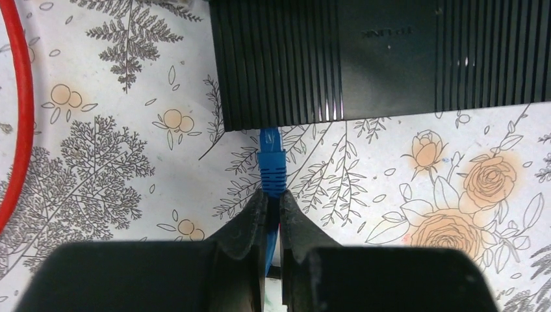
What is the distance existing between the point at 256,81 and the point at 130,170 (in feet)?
0.30

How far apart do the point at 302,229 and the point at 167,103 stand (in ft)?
0.33

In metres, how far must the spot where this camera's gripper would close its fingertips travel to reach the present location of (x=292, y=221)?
0.05

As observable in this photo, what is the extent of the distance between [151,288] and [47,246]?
0.18m

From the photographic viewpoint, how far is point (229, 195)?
154mm

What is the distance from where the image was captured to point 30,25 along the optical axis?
5.44 inches

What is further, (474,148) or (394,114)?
(474,148)

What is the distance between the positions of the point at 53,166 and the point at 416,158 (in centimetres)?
19.7

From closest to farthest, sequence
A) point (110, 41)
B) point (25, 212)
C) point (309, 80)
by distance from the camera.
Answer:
1. point (309, 80)
2. point (110, 41)
3. point (25, 212)

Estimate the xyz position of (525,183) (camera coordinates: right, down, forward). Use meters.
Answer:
(0.133, 0.013, 0.148)

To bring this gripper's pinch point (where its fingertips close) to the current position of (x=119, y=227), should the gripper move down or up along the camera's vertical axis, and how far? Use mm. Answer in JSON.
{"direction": "down", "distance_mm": 20}

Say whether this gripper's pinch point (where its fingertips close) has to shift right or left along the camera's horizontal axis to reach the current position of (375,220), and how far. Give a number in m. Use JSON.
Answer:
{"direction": "right", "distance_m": 0.057}

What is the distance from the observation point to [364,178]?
15.0cm

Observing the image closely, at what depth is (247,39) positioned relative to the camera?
4.18 inches

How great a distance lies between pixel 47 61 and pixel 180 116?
0.239 ft

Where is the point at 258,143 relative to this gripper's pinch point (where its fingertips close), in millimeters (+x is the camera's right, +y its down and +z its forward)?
(-7, -27, -3)

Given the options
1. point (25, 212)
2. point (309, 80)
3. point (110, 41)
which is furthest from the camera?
point (25, 212)

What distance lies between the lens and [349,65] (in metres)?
0.11

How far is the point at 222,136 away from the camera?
0.482 feet

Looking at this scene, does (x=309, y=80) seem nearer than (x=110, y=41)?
Yes

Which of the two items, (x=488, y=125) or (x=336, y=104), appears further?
(x=488, y=125)

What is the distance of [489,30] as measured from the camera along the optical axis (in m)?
0.10

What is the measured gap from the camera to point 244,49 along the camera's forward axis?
0.354 feet

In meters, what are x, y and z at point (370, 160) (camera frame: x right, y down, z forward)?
(0.050, 0.001, 0.148)

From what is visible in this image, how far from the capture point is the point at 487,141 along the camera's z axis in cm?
14.4

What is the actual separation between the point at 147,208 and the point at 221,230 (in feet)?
0.28

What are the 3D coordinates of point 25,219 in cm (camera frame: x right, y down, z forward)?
(-14.5, 3.5, 16.0)
